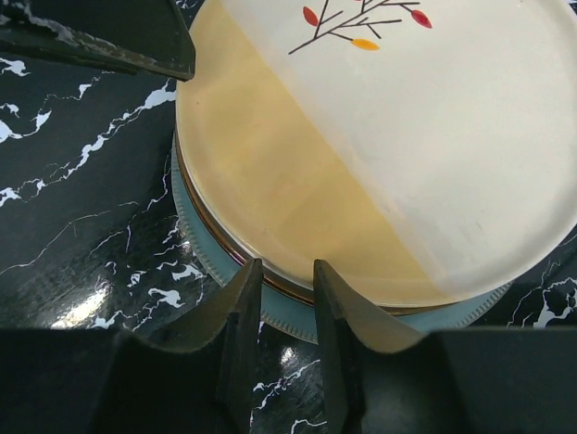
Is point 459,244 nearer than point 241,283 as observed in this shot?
No

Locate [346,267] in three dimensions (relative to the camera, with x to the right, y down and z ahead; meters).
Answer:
(0.025, 0.022, 0.158)

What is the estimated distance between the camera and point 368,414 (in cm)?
5.9

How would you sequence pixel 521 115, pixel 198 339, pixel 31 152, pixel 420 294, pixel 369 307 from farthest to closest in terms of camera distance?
pixel 31 152
pixel 521 115
pixel 420 294
pixel 369 307
pixel 198 339

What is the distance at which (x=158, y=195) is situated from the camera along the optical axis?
0.797ft

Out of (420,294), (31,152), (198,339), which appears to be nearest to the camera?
(198,339)

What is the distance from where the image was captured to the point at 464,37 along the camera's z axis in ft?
0.609

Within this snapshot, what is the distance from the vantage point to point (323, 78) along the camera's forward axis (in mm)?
180

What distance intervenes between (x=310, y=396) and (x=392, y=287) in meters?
0.119

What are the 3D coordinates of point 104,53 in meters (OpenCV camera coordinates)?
(-0.050, -0.045, 0.099)

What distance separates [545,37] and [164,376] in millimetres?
232

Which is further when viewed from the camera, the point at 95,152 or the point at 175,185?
the point at 95,152

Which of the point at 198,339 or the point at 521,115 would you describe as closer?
the point at 198,339

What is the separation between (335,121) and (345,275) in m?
0.073

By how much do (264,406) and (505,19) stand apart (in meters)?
0.262

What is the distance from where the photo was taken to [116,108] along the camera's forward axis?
249mm

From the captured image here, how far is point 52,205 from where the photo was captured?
0.775ft

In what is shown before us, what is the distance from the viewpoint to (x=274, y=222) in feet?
0.533

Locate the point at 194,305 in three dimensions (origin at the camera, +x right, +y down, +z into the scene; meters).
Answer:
(-0.061, 0.057, 0.235)

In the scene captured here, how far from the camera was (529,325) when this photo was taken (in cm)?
25.1

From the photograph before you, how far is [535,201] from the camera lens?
166mm

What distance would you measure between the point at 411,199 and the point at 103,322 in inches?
7.87

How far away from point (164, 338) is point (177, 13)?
0.115 m
